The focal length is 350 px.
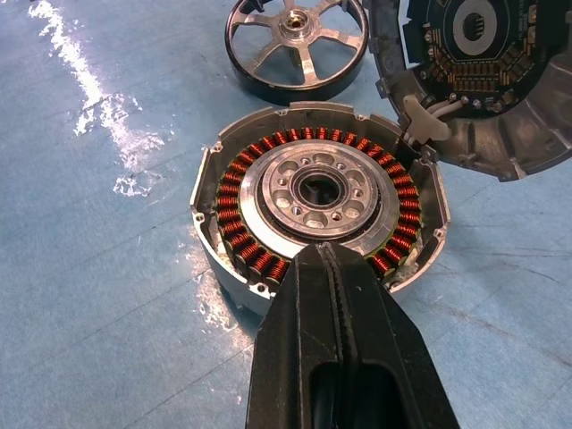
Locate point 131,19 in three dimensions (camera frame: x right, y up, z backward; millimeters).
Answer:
(-112, 147, -260)

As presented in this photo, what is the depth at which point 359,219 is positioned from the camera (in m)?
0.12

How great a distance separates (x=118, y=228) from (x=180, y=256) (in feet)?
0.11

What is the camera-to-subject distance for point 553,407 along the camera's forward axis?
11.8cm

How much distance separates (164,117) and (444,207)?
155mm

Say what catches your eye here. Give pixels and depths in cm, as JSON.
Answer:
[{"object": "lid", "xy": [475, 80], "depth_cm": 11.0}, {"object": "motor housing", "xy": [316, 207], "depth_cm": 12.9}]

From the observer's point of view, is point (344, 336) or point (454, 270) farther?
point (454, 270)

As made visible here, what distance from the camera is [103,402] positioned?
12.0cm

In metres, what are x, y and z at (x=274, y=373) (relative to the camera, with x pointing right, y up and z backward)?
(-0.001, -0.027, -0.059)

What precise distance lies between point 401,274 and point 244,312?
61 mm

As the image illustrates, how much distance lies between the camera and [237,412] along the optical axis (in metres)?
0.12

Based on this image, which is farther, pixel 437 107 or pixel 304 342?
pixel 437 107

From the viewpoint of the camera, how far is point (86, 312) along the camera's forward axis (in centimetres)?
13.7

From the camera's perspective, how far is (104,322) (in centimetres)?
13.5

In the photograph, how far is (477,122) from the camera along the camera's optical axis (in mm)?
113

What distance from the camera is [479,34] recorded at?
10.3 centimetres

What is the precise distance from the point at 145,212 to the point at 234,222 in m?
0.06

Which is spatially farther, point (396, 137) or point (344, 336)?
point (396, 137)
